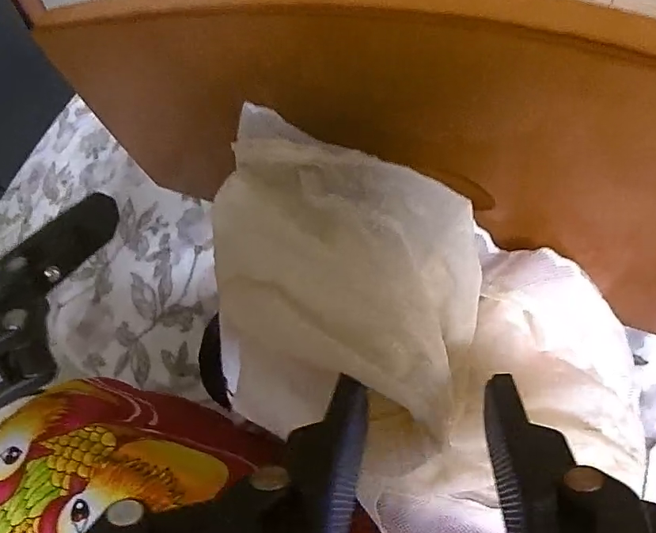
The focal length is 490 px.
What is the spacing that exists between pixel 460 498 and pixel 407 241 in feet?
0.259

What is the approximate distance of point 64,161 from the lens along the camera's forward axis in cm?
60.4

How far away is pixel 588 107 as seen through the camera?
0.103 m

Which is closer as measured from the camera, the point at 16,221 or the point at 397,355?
the point at 397,355

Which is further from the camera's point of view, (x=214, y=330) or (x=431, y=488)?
(x=214, y=330)

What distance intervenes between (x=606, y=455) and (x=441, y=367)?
6.3cm

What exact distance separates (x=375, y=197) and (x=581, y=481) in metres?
0.105

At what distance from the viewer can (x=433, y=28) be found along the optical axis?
10.7cm

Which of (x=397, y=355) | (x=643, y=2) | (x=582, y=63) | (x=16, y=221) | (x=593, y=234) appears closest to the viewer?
(x=582, y=63)

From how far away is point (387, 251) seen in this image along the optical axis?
14.2 centimetres

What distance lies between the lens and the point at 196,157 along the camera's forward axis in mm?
248

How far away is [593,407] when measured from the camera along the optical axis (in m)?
0.133

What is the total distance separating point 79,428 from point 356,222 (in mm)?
138

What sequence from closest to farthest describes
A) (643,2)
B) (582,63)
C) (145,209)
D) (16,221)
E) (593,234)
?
1. (582,63)
2. (593,234)
3. (643,2)
4. (145,209)
5. (16,221)

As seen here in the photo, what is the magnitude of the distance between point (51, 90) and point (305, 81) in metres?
1.651

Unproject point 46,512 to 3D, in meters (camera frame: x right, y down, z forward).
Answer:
(-0.106, 0.086, 0.137)

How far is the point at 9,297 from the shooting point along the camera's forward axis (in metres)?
0.114

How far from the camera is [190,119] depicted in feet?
0.700

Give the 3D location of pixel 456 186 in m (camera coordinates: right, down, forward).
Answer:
(0.044, -0.028, 0.163)

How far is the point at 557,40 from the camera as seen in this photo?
0.091 meters

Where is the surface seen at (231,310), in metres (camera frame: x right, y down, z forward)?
(-0.032, 0.014, 0.157)

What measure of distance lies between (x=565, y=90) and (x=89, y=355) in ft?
1.527

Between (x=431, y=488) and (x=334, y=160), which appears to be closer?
(x=431, y=488)
